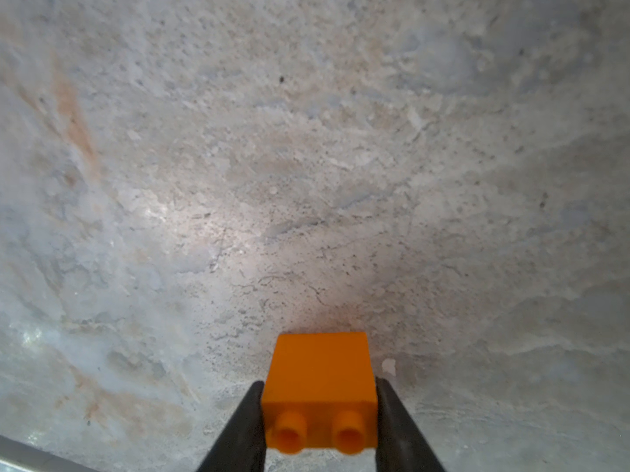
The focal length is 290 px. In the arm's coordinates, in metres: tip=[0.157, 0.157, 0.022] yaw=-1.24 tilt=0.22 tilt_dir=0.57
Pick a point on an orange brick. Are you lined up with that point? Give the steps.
Orange brick: at (320, 369)
Spot straight below the gripper: (318, 394)
Gap right in the picture ≈ 0.000 m
Gap up in the picture ≈ 0.010 m
Picture right, in the arm's axes = (cos(yaw), sin(yaw)) = (cos(-1.24), sin(-1.24)) = (0.325, -0.946)
Picture up, in the arm's axes = (-sin(yaw), cos(yaw)) = (0.946, 0.325)
Move = gap right · picture right + gap up · picture up = 0.000 · (0.325, -0.946) + 0.010 · (0.946, 0.325) = (0.009, 0.003) m
Target = tip + move = (0.157, 0.157) + (0.009, 0.003) = (0.166, 0.160) m
Distance to move = √(0.009² + 0.003²) = 0.009 m
Lined up (within 0.02 m)? 0.009 < 0.02, so yes
